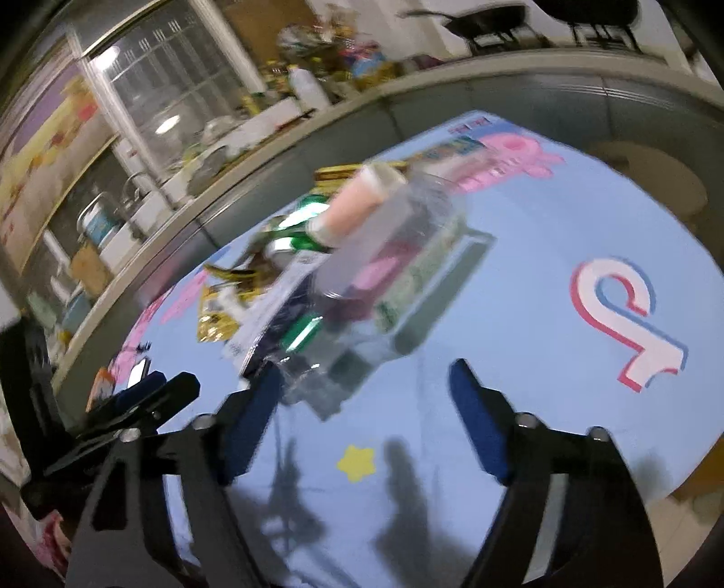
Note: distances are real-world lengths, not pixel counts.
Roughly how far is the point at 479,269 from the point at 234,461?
0.206 metres

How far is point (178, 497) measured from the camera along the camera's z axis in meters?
0.172

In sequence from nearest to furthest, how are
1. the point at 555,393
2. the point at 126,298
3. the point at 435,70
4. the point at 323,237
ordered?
1. the point at 555,393
2. the point at 323,237
3. the point at 435,70
4. the point at 126,298

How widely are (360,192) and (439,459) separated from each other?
21.5cm

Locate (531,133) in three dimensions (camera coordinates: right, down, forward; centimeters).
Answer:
(24.5, -23.8, 30.3)

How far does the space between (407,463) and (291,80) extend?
125.3 centimetres

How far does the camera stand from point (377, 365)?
19.8 centimetres

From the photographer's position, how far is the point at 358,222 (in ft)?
0.800

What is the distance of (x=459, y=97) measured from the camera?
0.571 metres

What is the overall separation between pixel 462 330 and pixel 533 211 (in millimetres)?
141

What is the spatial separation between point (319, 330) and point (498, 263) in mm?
148

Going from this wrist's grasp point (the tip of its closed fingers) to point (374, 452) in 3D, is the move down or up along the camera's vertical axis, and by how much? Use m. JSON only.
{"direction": "down", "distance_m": 0.063}

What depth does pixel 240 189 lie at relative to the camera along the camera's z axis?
744mm

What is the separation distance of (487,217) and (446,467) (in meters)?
0.215

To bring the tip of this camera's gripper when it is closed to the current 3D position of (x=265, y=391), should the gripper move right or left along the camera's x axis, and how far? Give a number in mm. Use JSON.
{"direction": "left", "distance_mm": 38}

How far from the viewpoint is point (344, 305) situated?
184 mm

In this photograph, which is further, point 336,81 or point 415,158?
point 336,81

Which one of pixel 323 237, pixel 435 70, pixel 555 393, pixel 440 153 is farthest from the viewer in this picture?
pixel 435 70

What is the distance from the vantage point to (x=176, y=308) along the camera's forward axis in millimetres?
494

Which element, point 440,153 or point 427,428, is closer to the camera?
point 427,428

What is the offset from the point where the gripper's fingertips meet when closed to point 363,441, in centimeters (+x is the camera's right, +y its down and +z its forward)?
(-0.2, 5.9, 3.5)

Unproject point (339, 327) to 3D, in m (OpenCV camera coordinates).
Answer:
(-0.017, 0.021, 0.188)

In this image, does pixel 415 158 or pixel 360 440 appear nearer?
pixel 360 440

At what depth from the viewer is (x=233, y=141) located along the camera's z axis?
1.038 meters

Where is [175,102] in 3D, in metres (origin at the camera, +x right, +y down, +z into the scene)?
(-1.040, -1.062, 0.974)

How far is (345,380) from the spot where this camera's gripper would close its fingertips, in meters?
0.079

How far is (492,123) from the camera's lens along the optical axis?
0.371m
